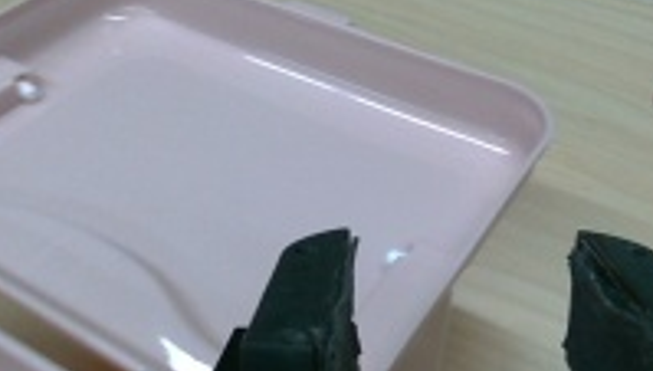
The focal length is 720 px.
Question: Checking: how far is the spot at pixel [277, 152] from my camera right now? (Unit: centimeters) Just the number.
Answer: 26.7

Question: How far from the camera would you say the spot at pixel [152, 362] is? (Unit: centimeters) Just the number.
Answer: 18.8

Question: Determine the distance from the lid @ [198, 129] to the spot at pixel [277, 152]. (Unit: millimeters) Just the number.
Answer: 33

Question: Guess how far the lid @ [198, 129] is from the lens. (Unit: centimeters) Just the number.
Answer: 27.8

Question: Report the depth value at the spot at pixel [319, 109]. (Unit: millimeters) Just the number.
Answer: 281

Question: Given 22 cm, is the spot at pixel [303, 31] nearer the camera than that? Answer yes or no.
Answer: no

